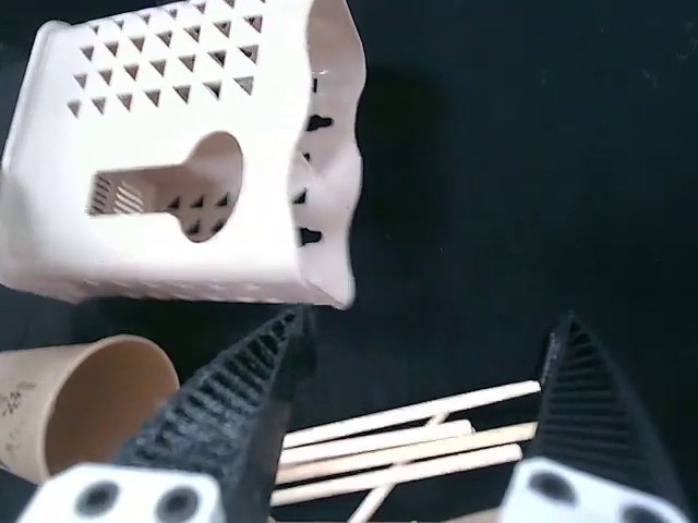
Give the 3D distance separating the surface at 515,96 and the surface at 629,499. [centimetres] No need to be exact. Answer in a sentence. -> Measured point to point, the surface at 515,96 and the surface at 629,499 are 21 cm apart.
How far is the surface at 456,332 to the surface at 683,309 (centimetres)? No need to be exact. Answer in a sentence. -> The straight-line distance between the surface at 456,332 and the surface at 683,309 is 9 cm.
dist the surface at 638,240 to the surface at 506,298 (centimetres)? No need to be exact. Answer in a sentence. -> The distance from the surface at 638,240 to the surface at 506,298 is 6 cm.
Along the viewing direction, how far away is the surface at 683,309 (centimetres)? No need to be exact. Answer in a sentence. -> The estimated depth of the surface at 683,309 from the camera is 20 cm.
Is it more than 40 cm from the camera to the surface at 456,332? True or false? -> false
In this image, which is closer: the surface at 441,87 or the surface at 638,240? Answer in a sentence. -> Comparing the surface at 441,87 with the surface at 638,240, the nearer to the camera is the surface at 638,240.
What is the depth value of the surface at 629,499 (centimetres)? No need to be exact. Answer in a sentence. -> From the viewpoint of this photo, the surface at 629,499 is 7 cm away.
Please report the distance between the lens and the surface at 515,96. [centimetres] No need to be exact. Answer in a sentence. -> The distance between the lens and the surface at 515,96 is 24 cm.
